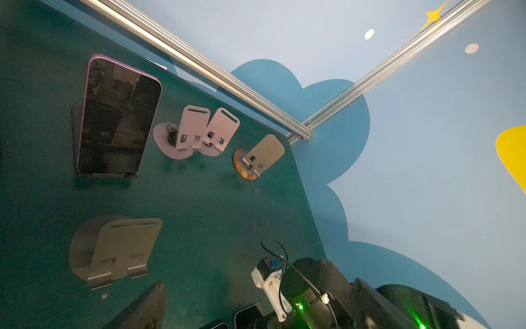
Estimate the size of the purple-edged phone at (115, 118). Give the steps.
True size ≈ 14.4 cm
Edge pixels: (103, 175), (127, 65)
Size in pixels = sqrt((127 - 103)^2 + (175 - 65)^2) = 113 px
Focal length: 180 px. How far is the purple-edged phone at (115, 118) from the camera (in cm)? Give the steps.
Depth = focal length * true size / size in pixels = 180 * 14.4 / 113 = 22.9 cm
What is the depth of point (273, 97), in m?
0.62
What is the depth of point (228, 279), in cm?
35.4
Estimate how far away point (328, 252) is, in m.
0.70
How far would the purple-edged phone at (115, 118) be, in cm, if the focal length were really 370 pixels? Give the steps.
Depth = focal length * true size / size in pixels = 370 * 14.4 / 113 = 47.2 cm
